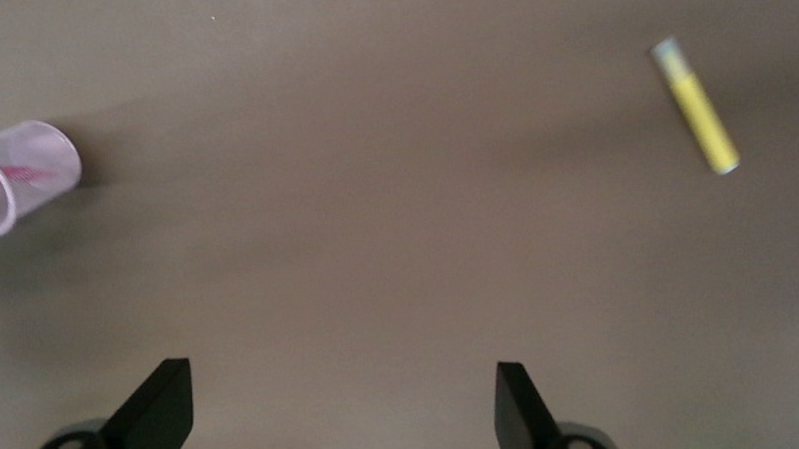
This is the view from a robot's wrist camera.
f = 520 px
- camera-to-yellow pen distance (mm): 438
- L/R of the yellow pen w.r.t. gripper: right
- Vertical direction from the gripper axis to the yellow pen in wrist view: up
